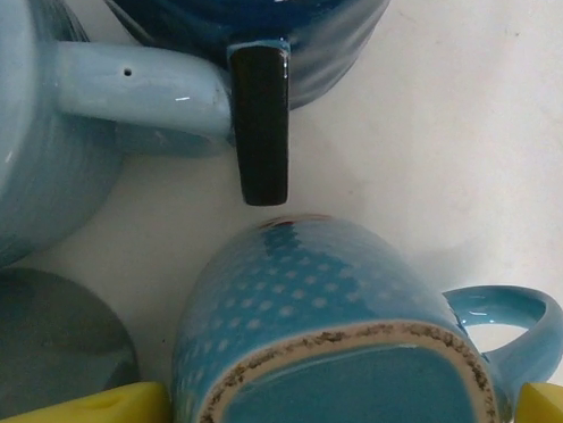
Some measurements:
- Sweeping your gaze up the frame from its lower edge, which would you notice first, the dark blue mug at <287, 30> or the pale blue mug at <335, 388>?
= the pale blue mug
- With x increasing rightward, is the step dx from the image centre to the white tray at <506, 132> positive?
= yes
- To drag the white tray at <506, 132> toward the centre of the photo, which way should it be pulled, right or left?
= left
